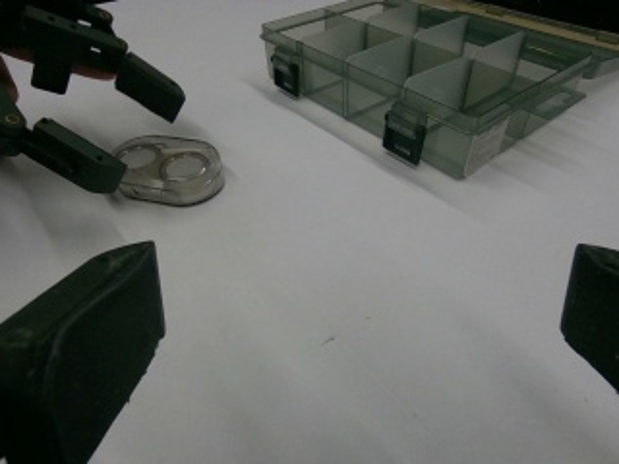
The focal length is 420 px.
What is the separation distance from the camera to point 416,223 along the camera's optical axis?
0.212 meters

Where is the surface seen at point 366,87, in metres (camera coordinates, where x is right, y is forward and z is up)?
(0.035, 0.252, 0.087)

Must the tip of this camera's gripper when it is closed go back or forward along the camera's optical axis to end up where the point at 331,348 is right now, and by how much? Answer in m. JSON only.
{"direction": "forward", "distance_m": 0.052}

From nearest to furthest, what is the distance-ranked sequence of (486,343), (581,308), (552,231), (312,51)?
(581,308), (486,343), (552,231), (312,51)

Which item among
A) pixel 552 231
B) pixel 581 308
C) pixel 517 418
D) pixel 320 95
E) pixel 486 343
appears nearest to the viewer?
pixel 581 308

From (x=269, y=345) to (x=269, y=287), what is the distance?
2.9 cm

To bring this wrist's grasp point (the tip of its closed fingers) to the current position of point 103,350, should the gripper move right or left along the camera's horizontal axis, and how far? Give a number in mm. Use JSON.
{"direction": "left", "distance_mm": 46}

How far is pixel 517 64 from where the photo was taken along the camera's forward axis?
0.983ft

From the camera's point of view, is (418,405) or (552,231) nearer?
(418,405)

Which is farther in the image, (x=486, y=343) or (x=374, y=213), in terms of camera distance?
(x=374, y=213)

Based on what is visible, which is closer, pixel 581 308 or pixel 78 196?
pixel 581 308

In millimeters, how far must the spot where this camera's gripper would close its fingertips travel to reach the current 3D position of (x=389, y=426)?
67

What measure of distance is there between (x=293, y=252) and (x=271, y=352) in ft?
0.176

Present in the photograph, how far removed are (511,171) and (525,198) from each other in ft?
0.083

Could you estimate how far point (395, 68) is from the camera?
0.292 meters

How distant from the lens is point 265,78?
34.6 cm

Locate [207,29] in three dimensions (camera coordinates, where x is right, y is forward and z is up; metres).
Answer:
(-0.104, 0.435, 0.208)

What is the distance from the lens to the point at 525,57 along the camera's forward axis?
300 millimetres

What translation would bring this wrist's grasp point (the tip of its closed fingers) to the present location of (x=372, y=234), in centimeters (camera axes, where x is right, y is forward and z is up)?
(1.8, 9.6, 0.5)

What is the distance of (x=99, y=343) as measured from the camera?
66 mm

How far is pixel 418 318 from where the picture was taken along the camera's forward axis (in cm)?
17.2

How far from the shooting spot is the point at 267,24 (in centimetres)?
31.5

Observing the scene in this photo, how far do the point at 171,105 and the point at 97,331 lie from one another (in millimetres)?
218

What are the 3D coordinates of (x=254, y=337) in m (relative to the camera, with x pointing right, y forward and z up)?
(-0.022, 0.169, -0.042)

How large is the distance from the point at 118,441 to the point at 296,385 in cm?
6.2

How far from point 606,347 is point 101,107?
340mm

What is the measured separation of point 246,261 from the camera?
7.84 inches
